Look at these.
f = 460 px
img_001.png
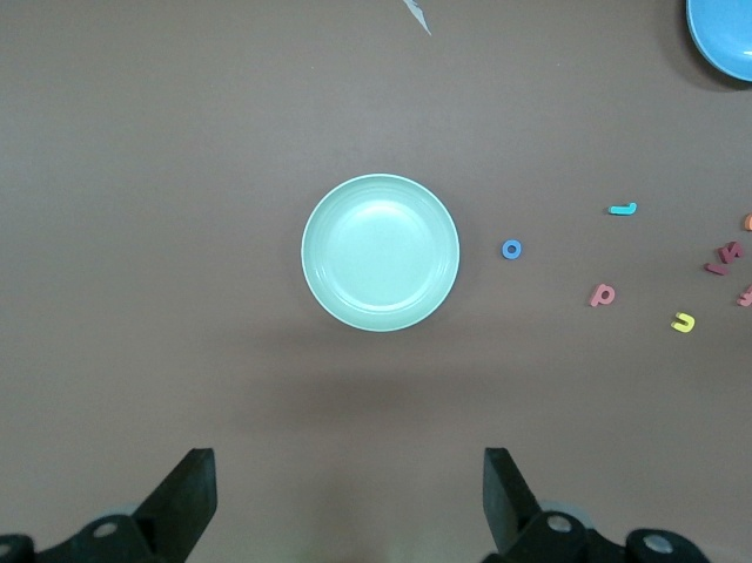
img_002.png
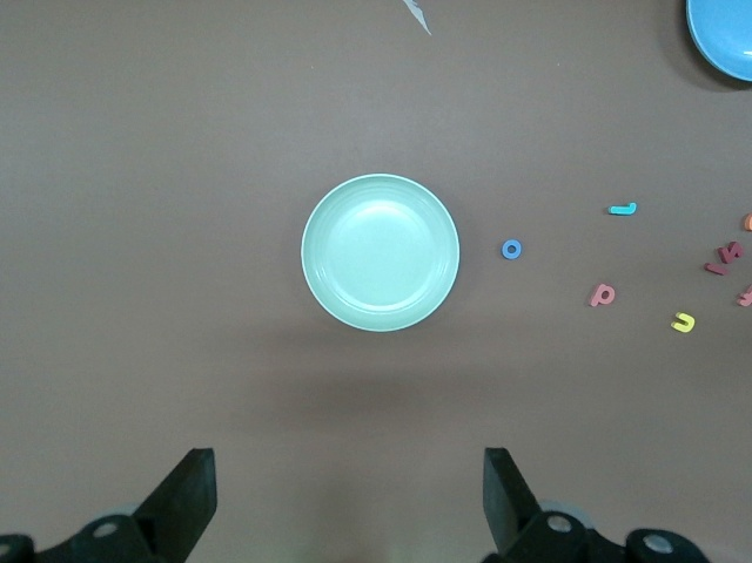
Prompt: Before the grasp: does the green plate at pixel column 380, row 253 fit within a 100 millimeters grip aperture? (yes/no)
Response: No

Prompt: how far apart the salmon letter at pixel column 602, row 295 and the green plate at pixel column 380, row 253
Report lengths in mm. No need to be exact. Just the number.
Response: 299

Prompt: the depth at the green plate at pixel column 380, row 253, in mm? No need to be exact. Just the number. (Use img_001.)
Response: 585

